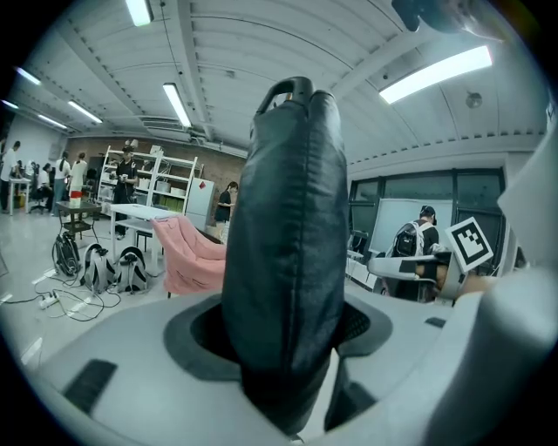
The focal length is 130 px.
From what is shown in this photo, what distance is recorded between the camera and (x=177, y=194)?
8.402 feet

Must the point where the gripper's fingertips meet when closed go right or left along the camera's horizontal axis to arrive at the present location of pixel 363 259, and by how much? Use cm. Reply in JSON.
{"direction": "right", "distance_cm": 199.8}

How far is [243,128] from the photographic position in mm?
2575

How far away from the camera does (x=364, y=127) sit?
175.4 cm

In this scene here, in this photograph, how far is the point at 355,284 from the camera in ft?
8.37

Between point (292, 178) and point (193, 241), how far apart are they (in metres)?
1.52

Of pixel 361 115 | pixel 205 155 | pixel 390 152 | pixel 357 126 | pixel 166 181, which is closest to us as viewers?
pixel 361 115

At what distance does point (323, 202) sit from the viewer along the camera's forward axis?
6.4cm

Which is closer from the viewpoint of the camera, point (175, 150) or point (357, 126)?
point (357, 126)

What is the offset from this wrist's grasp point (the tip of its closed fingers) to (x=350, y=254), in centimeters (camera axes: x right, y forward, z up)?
(167.4, 274.5, -72.7)

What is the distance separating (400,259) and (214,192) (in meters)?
3.85

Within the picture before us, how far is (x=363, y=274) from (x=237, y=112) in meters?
4.19

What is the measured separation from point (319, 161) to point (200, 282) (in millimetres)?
1126

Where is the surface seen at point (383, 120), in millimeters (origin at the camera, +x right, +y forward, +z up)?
(1625, 1435, 1605)

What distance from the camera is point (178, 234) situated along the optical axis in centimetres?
106.9

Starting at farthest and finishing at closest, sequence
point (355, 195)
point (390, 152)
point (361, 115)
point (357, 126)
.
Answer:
point (355, 195) > point (390, 152) > point (357, 126) > point (361, 115)

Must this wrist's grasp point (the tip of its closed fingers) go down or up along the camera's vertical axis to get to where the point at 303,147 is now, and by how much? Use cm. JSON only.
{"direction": "up", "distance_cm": 9.4}

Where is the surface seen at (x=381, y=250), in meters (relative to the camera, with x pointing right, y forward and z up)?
(2.284, 2.501, -0.642)

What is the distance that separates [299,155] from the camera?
64 mm

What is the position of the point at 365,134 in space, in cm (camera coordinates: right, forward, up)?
(158.9, 191.5, 162.9)

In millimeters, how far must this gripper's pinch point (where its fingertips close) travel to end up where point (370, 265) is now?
154

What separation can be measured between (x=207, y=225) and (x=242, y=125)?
2459mm

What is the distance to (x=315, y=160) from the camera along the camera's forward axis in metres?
0.07

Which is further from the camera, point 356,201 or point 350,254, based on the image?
point 356,201

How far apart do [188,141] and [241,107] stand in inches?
78.21

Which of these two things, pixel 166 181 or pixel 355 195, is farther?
pixel 355 195

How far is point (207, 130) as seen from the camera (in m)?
2.48
